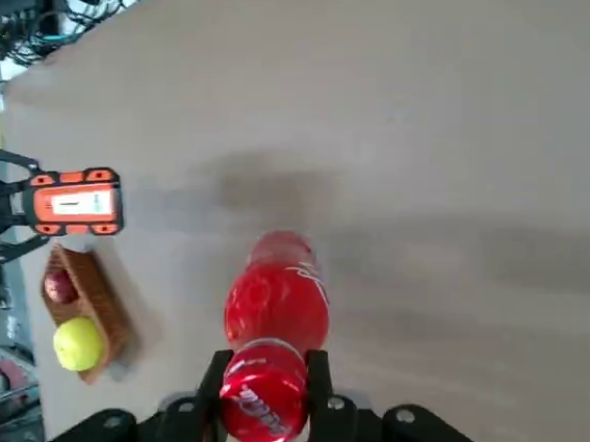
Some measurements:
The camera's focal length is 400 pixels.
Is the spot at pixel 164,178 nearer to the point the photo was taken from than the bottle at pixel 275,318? Nope.
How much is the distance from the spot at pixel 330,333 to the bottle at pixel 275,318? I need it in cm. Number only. 38.7
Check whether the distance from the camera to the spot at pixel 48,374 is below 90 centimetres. Nope.
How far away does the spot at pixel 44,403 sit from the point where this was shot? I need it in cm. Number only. 118.9
